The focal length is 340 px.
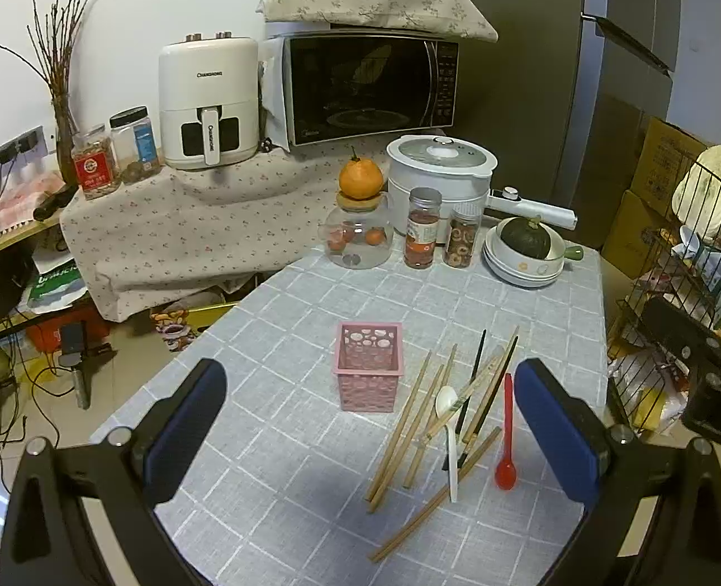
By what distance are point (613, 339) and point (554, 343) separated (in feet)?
1.08

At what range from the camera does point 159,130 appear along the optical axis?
2.051 ft

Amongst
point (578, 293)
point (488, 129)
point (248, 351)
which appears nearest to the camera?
point (248, 351)

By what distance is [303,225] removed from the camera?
83.1 cm

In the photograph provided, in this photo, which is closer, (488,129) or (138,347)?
(138,347)

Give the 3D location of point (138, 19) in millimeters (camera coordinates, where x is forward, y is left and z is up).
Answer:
(523, 584, 682)

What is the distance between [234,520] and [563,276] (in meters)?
0.71

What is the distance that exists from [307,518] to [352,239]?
1.528ft

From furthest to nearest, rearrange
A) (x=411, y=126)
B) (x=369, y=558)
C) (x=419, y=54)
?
(x=411, y=126) > (x=419, y=54) > (x=369, y=558)

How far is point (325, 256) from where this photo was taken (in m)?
0.68

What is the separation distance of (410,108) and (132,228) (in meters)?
0.71

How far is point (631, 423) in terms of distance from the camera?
1.757ft

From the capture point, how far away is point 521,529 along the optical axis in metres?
0.29

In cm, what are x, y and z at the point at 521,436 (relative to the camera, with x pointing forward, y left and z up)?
(38.9, -20.9, -19.3)

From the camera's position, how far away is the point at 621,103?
628 mm

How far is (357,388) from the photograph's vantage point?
0.39 m

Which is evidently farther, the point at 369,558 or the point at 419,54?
the point at 419,54

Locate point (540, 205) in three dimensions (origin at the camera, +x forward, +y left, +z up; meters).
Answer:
(0.644, -0.385, 0.182)

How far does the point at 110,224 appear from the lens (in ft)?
1.96

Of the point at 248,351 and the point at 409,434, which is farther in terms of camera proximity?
the point at 248,351

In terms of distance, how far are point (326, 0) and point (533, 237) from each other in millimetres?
598

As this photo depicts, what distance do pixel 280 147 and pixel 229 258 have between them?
0.940 ft

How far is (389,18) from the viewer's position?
558 mm
